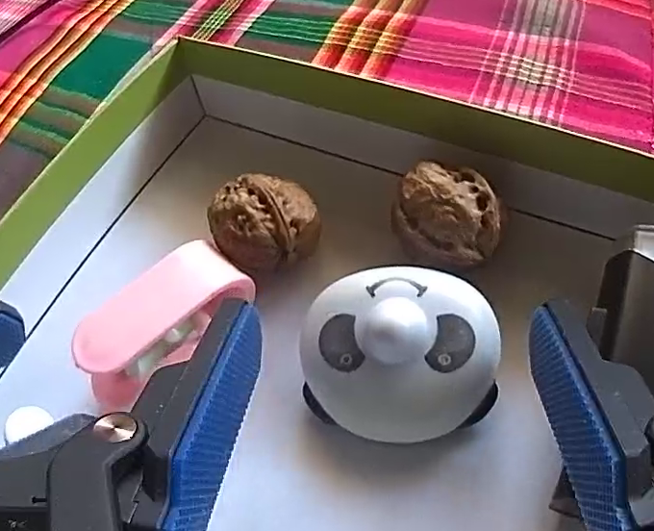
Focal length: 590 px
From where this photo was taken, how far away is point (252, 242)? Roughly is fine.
6 inches.
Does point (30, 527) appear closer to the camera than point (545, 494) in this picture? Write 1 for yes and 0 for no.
1
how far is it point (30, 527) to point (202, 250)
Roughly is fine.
3 inches.
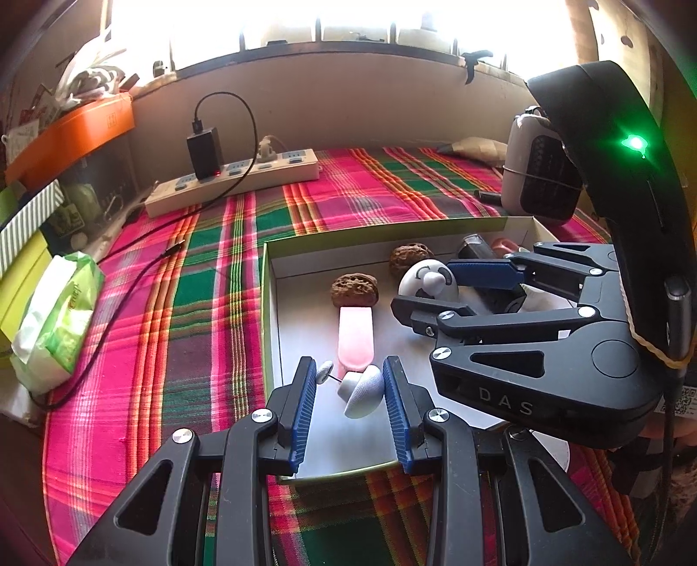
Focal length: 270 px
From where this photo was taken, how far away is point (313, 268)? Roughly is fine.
8 inches.
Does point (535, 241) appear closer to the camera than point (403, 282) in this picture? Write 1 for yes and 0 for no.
0
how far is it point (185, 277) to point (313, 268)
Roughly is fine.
5 inches.
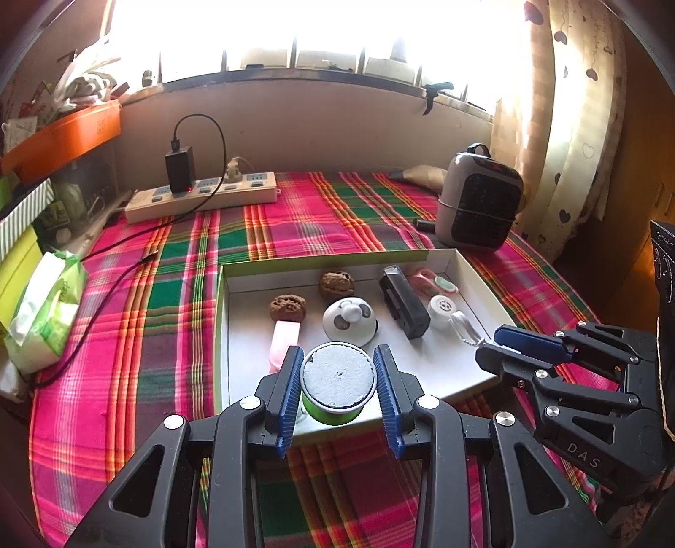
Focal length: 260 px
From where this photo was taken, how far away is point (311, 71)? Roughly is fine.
15 inches.
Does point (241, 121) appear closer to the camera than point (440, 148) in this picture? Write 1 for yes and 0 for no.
1
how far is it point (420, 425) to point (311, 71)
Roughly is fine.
22 inches.
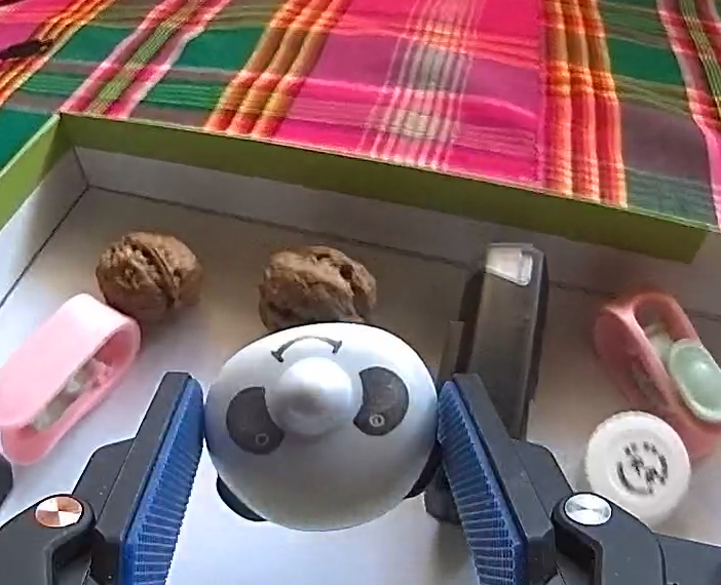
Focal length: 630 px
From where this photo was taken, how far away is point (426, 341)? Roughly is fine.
7 inches.
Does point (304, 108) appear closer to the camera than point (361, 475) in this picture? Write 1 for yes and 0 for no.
0
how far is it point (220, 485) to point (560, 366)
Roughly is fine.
4 inches.
